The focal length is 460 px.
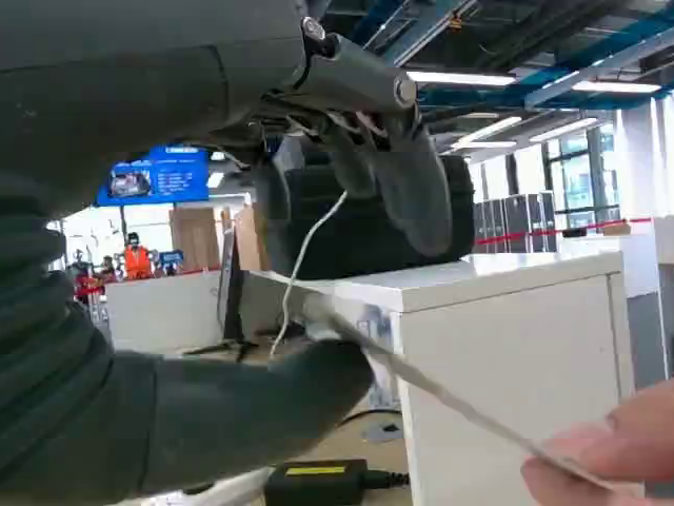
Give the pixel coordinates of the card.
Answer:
(427, 386)

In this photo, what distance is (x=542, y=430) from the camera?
12.60 inches

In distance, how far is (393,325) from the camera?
0.30 m

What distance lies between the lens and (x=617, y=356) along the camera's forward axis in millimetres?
341

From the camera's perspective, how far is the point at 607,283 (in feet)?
1.11
